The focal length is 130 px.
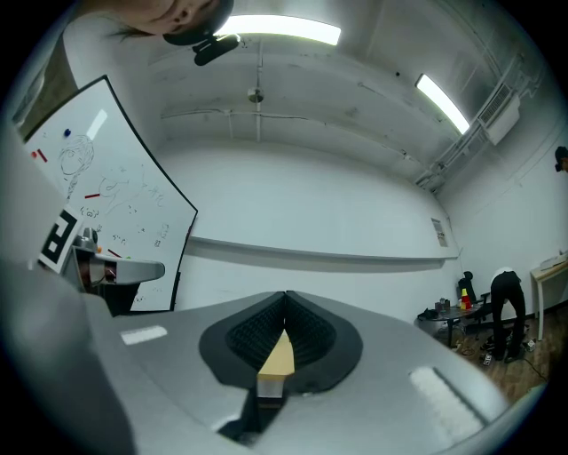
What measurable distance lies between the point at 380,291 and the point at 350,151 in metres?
1.988

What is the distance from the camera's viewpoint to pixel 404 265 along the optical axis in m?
1.382

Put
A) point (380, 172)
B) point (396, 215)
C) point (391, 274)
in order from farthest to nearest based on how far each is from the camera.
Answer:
point (380, 172) → point (396, 215) → point (391, 274)

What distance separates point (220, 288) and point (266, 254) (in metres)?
0.515

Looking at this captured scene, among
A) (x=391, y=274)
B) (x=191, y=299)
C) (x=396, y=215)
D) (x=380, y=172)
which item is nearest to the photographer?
(x=191, y=299)

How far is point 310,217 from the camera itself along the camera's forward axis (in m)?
1.307

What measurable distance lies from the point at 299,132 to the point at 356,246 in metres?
1.663

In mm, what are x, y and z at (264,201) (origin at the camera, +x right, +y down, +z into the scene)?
(-216, -229, 1317)

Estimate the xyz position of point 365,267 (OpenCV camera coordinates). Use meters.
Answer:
(0.871, 0.469, 1.309)

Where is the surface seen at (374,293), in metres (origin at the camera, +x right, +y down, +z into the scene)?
(0.951, 0.741, 1.182)

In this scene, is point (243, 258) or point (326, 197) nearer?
point (243, 258)

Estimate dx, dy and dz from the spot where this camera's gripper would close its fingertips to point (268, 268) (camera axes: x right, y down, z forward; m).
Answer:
(-0.150, 0.353, 1.074)

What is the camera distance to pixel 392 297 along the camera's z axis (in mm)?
1176

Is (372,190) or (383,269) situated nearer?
(383,269)

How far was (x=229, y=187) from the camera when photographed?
1.339 meters

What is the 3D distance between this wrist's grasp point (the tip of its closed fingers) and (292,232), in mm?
1100

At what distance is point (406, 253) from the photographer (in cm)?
127.9

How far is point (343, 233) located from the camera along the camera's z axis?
1278mm

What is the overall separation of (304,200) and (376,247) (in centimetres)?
92.3

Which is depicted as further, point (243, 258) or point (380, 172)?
point (380, 172)

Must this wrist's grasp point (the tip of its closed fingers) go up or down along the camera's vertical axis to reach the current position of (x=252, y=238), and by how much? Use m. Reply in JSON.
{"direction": "down", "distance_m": 0.070}

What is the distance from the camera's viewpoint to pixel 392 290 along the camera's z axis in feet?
3.990

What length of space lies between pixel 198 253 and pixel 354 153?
8.162ft

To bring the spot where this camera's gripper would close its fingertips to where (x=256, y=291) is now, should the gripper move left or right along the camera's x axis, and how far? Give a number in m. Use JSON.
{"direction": "left", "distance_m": 0.249}

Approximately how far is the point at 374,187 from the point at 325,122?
3.693 ft

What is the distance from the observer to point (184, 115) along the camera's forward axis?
136.9 cm

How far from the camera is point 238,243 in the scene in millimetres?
1104
